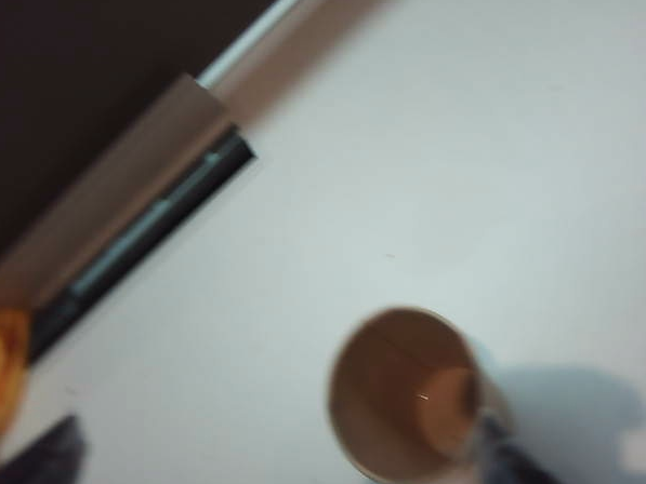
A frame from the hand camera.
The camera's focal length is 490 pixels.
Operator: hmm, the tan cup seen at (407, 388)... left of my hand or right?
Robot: Right, no doubt.
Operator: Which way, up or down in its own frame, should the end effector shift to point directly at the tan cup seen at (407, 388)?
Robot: To aim directly at the tan cup seen at (407, 388), the end effector must shift, in its own frame, down.
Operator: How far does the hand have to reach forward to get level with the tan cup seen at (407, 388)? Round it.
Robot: The tan cup seen at (407, 388) is 14 centimetres ahead.
